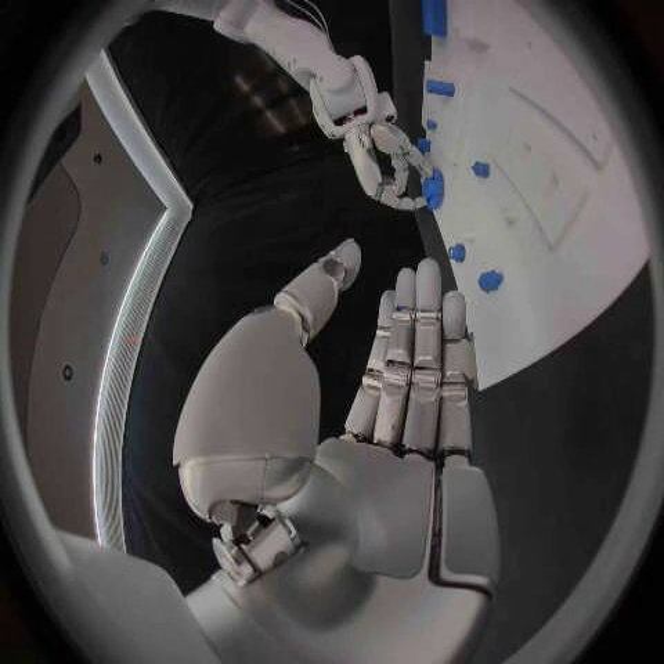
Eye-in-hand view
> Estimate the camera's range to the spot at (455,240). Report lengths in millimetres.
253 millimetres
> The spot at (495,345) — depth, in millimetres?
175 millimetres
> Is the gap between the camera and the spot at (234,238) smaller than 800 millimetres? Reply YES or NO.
NO
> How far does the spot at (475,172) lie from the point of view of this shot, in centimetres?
14.7 centimetres
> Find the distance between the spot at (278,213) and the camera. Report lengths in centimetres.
105.9 centimetres
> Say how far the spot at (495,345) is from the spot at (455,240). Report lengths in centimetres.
15.0 centimetres
